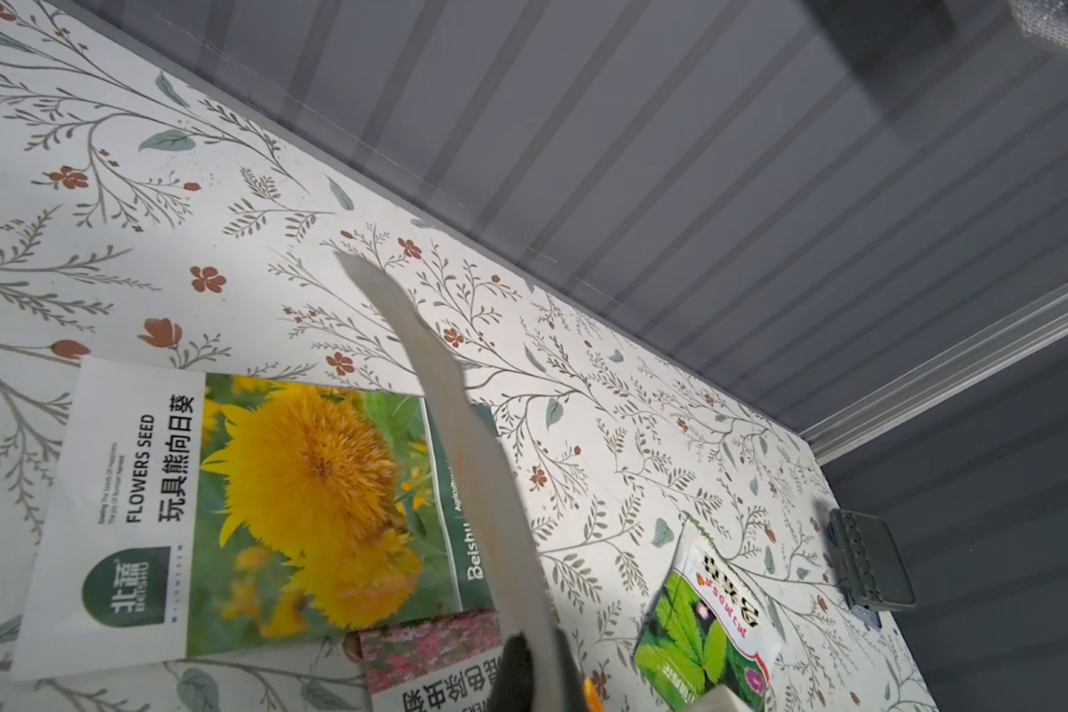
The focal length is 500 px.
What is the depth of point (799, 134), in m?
0.419
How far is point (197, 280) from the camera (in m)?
0.249
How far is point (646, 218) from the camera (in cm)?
46.7
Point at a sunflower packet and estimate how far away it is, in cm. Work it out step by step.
Location: (254, 515)
Edge pixels: (215, 374), (253, 647)
Apparent size = sqrt((253 - 215)**2 + (647 - 374)**2) = 276 px
True size ~ 11.1 cm
Depth = focal length * true size / apparent size = 500 * 11.1 / 276 = 20.1 cm
